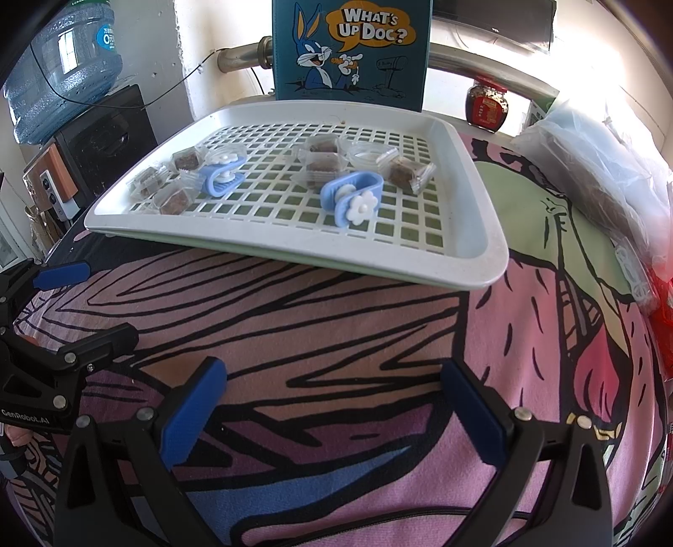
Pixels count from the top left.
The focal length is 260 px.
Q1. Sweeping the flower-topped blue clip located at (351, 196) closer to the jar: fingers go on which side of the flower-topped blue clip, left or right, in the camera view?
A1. left

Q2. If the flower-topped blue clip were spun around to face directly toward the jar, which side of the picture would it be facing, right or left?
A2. right

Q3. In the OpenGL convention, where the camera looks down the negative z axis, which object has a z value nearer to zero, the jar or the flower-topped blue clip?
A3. the flower-topped blue clip

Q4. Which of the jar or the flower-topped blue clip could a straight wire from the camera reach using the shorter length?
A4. the flower-topped blue clip

